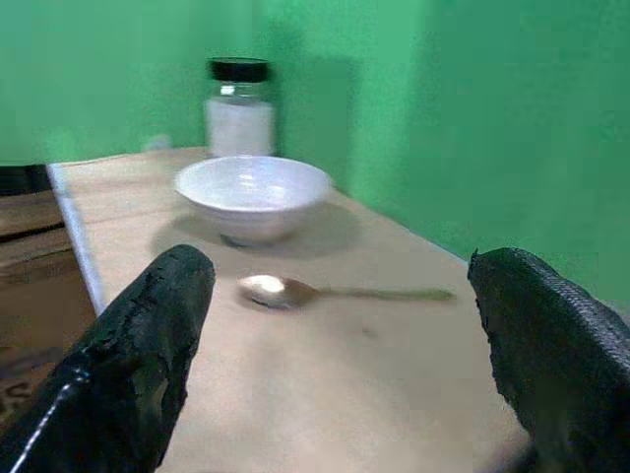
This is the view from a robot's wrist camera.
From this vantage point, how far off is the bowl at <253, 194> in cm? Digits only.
47.1
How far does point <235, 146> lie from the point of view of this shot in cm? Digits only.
61.9
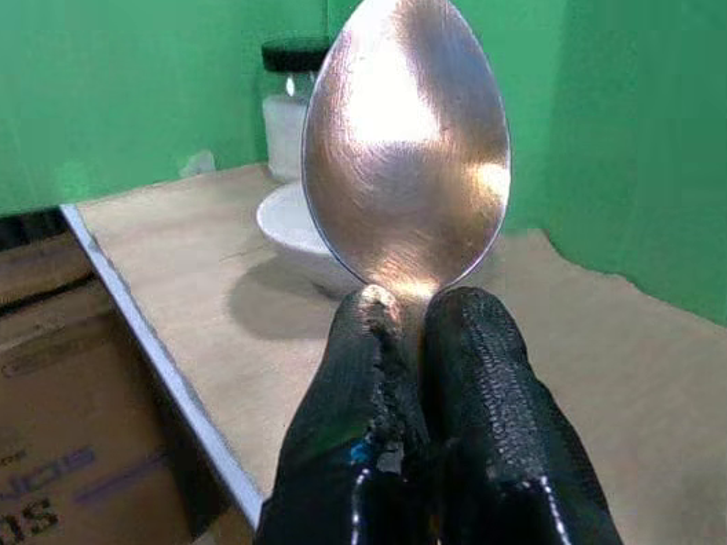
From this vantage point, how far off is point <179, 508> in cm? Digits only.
90.9
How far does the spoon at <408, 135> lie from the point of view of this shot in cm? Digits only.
11.2
